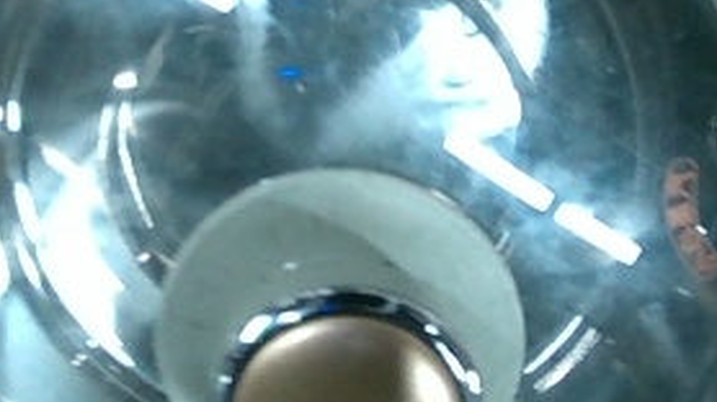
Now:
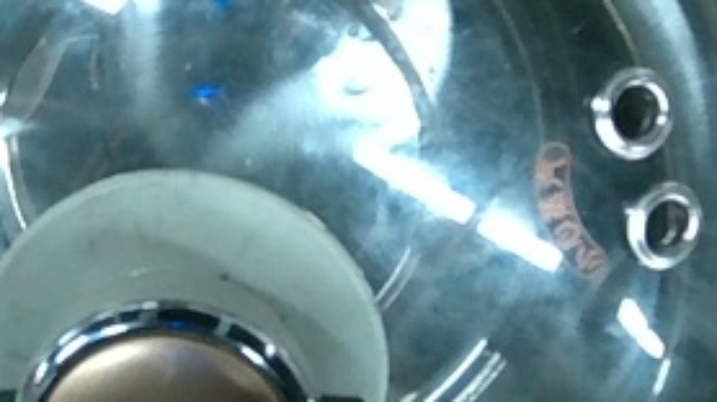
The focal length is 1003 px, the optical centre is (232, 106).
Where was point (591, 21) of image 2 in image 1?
[707, 30]
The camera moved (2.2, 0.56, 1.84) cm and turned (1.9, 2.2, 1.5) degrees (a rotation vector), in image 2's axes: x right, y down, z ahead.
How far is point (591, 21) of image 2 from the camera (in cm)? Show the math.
Match in image 1: (707, 30)
Lens distortion: small
With the camera's turn undone = (707, 30) rotated by (-1.9, -2.2, -1.5) degrees = (658, 53)
Shift in x = 658 - 591 = 67 px
Pixels from centre = 658 - 232 = 426 px
Depth = (focal length * move right - pixels from centre * move ahead) / shift = (1003 * 2.2 - 426 * 1.84) / 67 = (2206.6 - 783.84) / 67 = 1422.76 / 67 = 21.2 cm
